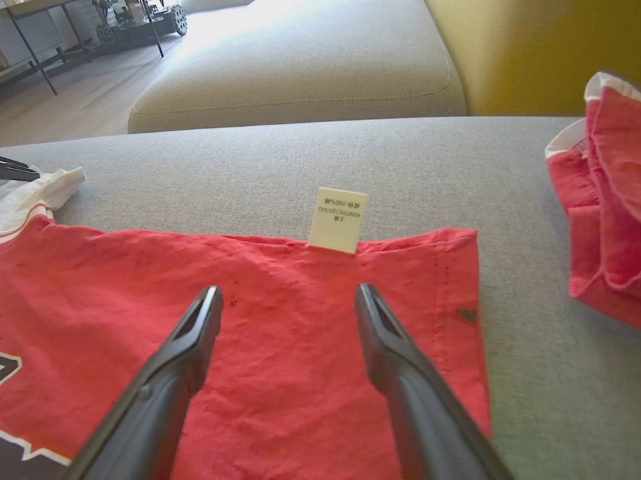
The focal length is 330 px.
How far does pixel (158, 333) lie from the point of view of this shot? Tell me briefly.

The picture puts pixel (158, 333) at a depth of 14.8 cm.

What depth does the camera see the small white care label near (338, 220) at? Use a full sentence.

In this image, the depth of the small white care label near (338, 220) is roughly 17.6 cm.

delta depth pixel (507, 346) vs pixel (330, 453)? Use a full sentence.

Pixel (507, 346) is more remote from the camera than pixel (330, 453) by 3.0 cm.

